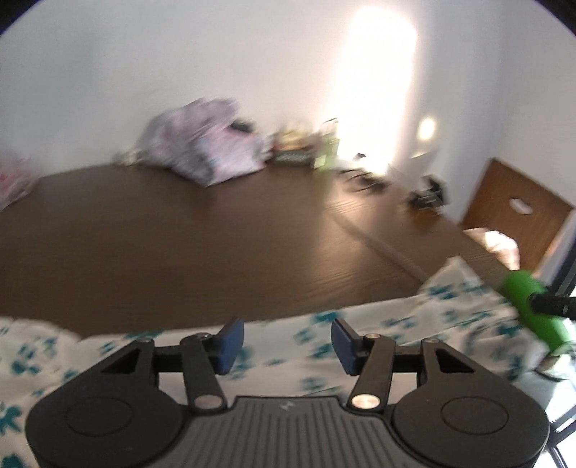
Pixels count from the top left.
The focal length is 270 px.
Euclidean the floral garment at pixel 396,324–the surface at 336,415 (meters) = 0.182
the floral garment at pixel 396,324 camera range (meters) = 0.214
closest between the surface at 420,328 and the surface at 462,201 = surface at 420,328
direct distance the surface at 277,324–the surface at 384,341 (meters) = 0.124
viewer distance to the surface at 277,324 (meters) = 0.211
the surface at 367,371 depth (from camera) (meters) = 0.075
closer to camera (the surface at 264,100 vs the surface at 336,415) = surface at 336,415
